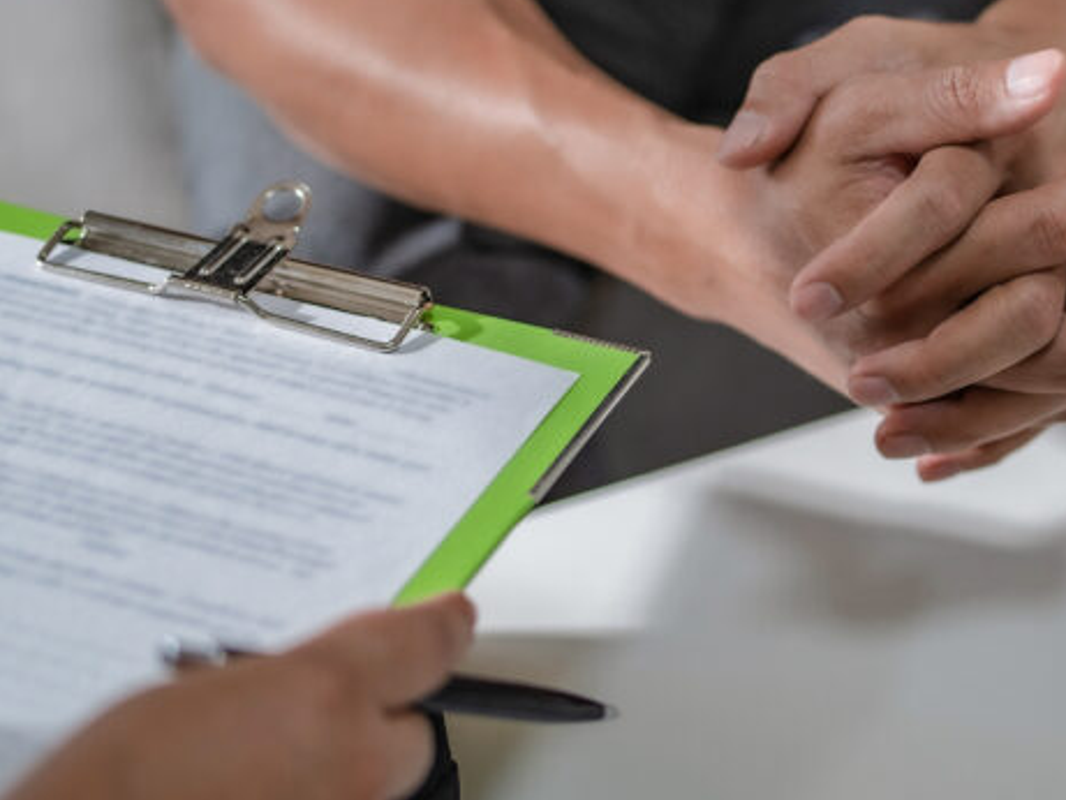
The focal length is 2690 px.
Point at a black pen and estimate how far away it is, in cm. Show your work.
Pixel: (447, 697)
Edge pixels: (160, 650), (613, 715)
Size in the image = √((613 - 160)² + (715 - 650)²) = 458 px
Actual size ≈ 12.5 cm
Distance from the camera = focal length · actual size / size in the image = 2690 · 12.5 / 458 = 73.4 cm
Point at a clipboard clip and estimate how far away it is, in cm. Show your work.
Pixel: (243, 267)
Edge pixels: (54, 234), (428, 304)
Size in the image = √((428 - 54)² + (304 - 234)²) = 380 px
Actual size ≈ 11.7 cm
Distance from the camera = focal length · actual size / size in the image = 2690 · 11.7 / 380 = 82.8 cm
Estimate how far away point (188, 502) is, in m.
0.749
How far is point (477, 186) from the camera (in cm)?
109.9
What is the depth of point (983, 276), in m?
0.952
